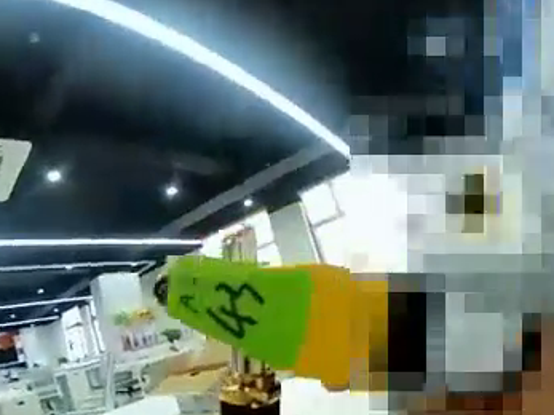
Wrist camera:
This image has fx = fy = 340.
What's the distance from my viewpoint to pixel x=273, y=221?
5.877 m
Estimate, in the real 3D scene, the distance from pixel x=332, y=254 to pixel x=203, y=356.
4.364 m
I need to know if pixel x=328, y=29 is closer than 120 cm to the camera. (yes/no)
No
